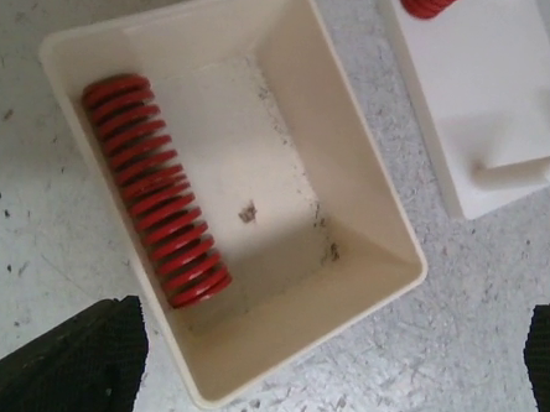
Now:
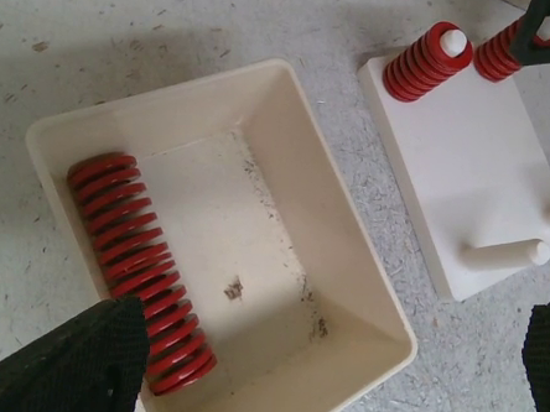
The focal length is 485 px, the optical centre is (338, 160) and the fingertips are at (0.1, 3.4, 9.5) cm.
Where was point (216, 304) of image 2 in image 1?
[231, 226]
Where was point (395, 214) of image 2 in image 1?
[409, 145]
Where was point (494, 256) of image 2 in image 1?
[508, 176]
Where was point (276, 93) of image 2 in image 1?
[291, 14]
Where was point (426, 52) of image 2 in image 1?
out of view
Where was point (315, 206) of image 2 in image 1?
[329, 131]
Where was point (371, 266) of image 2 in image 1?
[384, 193]
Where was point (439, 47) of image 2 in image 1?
out of view
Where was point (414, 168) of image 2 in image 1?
[430, 89]
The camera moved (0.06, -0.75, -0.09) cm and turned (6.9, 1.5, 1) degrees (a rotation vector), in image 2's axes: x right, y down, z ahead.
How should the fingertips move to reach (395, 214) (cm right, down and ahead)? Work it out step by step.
Match in image 1: (409, 145)
Lens distortion: small
With the camera's turn undone = (409, 145) rotated by (-6.9, -1.5, -1) degrees = (397, 202)
Disparity in y = 202 - 214 = -12 px
Pixels from centre = 202 - 160 = 42 px
Depth = (focal length · move down - pixels from centre · move ahead) / disparity = (485 · (-0.75) - 42 · (-0.09)) / (-12) = (-363.75 - (-3.78)) / (-12) = -359.97 / (-12) = 30.0 cm
Right of the camera = (x - centre x) · depth / focal length = (395 - 338) · 30.0 / 485 = 3.5 cm
Down from the camera = (y - centre y) · depth / focal length = (214 - 160) · 30.0 / 485 = 3.3 cm
From the fingertips = (right, down, depth) - fingertips = (3.5, 3.3, 30.0) - (0.1, 3.4, 9.5) = (3.4, -0.1, 20.5) cm
Is that point where the fingertips would close? no
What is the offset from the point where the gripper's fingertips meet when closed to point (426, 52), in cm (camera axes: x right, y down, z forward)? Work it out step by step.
Match in image 1: out of view, so can't triangulate
Depth ≈ 27.2 cm
Right of the camera = (x - centre x) · depth / focal length = (426 - 338) · 27.2 / 485 = 4.9 cm
Down from the camera = (y - centre y) · depth / focal length = (52 - 160) · 27.2 / 485 = -6.1 cm
From the fingertips = (right, down, depth) - fingertips = (4.9, -6.1, 27.2) - (0.1, 3.4, 9.5) = (4.8, -9.5, 17.7) cm
Is that point where the fingertips would close? no
